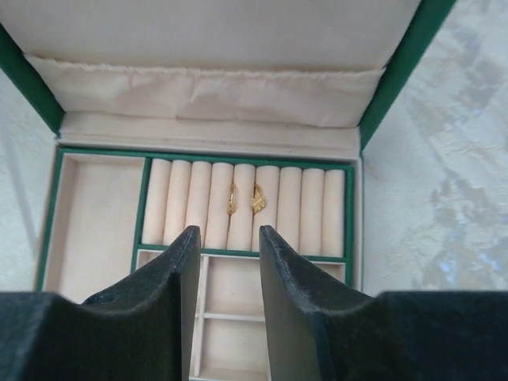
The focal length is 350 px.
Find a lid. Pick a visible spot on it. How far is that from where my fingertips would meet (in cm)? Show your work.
Where the fingertips would meet: at (228, 231), depth: about 15.0 cm
Lid: at (304, 63), depth: about 20.0 cm
Forward = object depth - fingertip depth = 20.0 - 15.0 = 5.0 cm
Right of the fingertips: about 4.3 cm
Down from the fingertips: about -9.3 cm
Total distance = sqrt(forward^2 + right^2 + down^2) = sqrt(5.0^2 + 4.3^2 + (-9.3)^2) = 11.4 cm
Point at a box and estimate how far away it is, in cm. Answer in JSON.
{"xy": [241, 82], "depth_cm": 21.2}
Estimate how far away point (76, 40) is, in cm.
19.4
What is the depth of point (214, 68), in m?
0.208
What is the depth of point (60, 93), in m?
0.235
